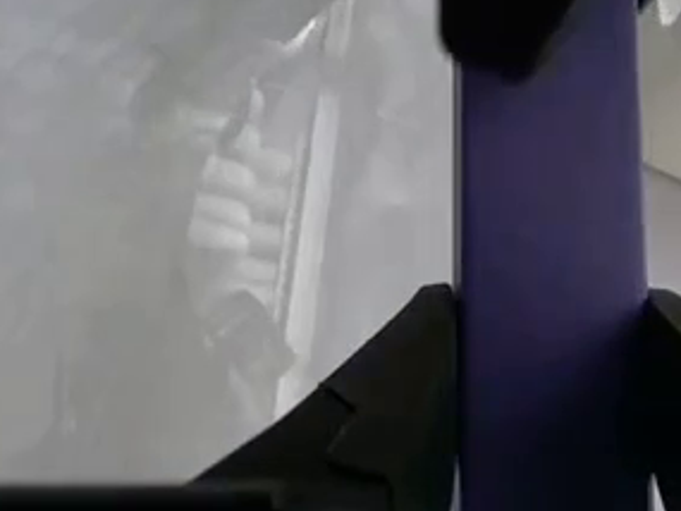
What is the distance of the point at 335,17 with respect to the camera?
339mm

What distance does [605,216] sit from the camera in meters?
0.097

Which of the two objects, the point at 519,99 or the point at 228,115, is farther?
the point at 228,115

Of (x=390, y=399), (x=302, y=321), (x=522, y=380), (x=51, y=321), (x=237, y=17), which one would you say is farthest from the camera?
(x=237, y=17)

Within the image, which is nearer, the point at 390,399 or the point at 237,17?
the point at 390,399

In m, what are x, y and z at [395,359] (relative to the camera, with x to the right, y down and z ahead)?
(0.006, 0.011, 0.083)

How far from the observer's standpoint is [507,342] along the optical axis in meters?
0.097

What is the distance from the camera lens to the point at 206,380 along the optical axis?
0.249 meters

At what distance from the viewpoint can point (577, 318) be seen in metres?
0.096

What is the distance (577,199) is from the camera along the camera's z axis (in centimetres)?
9.8

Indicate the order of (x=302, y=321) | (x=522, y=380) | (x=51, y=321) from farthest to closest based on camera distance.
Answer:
(x=302, y=321) → (x=51, y=321) → (x=522, y=380)

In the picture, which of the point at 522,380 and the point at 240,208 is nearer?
the point at 522,380

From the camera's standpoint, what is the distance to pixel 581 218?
0.320ft

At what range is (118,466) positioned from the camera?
0.229 m

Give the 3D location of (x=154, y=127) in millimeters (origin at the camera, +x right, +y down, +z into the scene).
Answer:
(-64, -45, 280)

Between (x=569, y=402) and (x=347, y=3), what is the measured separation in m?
0.284

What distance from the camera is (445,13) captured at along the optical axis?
3.51 inches

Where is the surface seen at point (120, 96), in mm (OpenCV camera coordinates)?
(-75, -56, 281)

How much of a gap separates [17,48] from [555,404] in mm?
240

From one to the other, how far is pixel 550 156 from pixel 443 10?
24 mm

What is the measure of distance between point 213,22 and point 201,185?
0.247 ft

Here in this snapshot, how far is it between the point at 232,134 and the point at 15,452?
4.99 inches

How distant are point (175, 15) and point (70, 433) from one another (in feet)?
0.528
